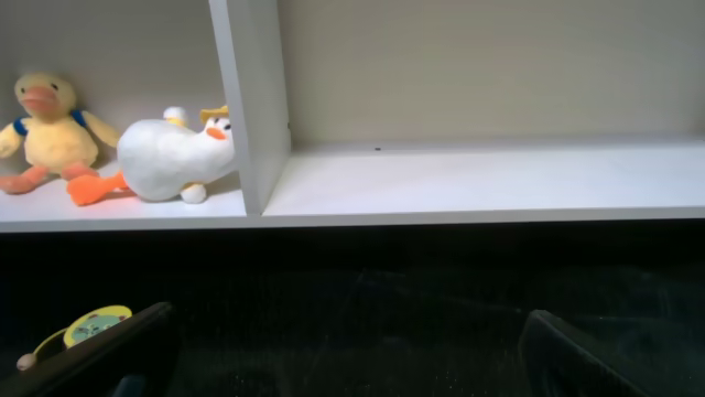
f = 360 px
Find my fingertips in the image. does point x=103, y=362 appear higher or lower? Lower.
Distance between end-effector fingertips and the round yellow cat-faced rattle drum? About 32.2 cm.
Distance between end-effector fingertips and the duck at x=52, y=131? About 43.8 cm.
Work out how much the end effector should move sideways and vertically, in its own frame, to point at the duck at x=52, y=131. 32.4 cm to the left, then 4.1 cm down.
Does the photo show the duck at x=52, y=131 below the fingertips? No.
